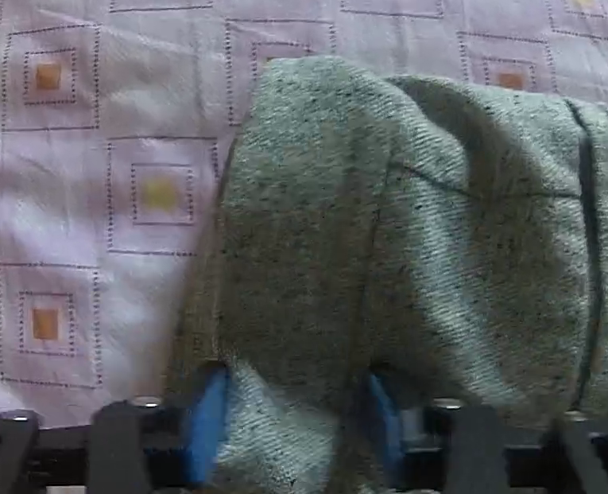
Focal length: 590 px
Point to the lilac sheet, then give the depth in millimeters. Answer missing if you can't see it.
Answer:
(x=56, y=37), 190 mm
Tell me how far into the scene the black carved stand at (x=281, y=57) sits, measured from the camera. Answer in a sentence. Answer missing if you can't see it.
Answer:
missing
